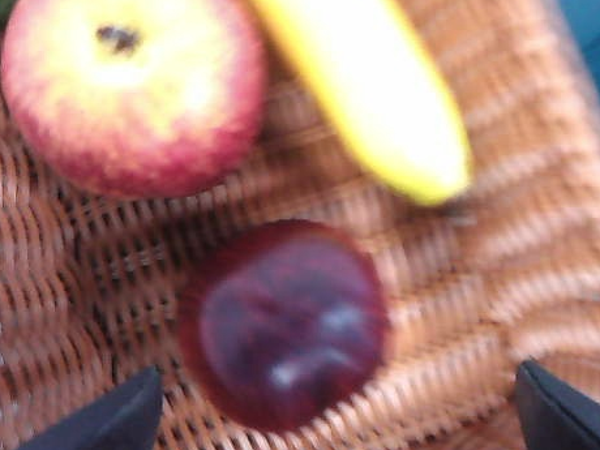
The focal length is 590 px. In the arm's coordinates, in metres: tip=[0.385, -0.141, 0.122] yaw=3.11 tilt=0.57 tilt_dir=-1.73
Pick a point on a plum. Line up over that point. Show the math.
Plum: at (283, 324)
Where the gripper would land: (335, 377)
Offset right in the image ≈ -0.013 m
Offset up in the image ≈ 0.014 m
Image right, in the arm's axes = (cos(yaw), sin(yaw)) = (cos(3.11), sin(3.11)) = (-1.000, 0.032)
Image up, in the arm's axes = (-sin(yaw), cos(yaw)) = (-0.032, -1.000)
Move = offset right × image right + offset up × image up = -0.013 × (-1.000, 0.032) + 0.014 × (-0.032, -1.000) = (0.013, -0.014) m
Target = tip + move = (0.385, -0.141) + (0.013, -0.014) = (0.398, -0.155) m
Distance to move = √(0.013² + (-0.014)²) = 0.019 m
Lined up already (within 0.02 m)? 0.019 < 0.02, so yes
